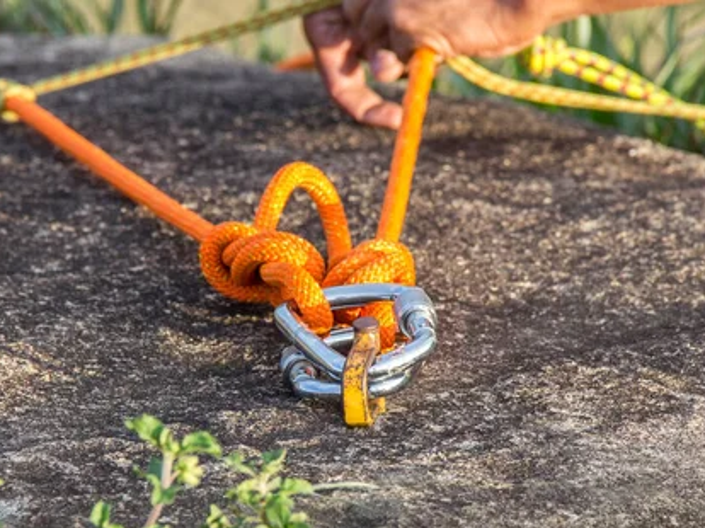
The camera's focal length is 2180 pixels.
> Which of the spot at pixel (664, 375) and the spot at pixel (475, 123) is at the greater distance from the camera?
The spot at pixel (475, 123).
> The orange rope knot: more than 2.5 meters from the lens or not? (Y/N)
N.
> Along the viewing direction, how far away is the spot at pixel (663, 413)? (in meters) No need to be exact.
~1.4 meters.
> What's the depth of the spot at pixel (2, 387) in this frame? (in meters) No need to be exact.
~1.4 meters.
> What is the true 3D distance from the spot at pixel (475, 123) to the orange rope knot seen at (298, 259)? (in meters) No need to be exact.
~0.5 meters.
